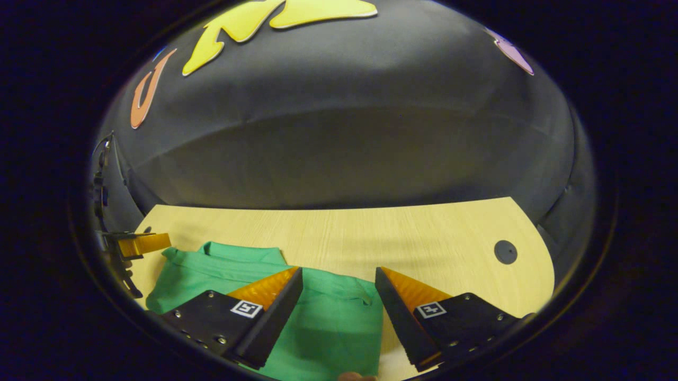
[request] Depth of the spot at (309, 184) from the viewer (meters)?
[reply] 0.265 m
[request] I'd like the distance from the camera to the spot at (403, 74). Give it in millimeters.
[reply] 141 mm
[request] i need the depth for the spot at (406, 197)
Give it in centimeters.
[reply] 27.9 cm
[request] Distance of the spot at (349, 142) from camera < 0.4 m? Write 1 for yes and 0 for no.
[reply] 1
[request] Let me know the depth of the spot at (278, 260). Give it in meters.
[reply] 0.200 m
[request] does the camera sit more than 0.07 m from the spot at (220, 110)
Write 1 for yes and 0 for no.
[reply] 1
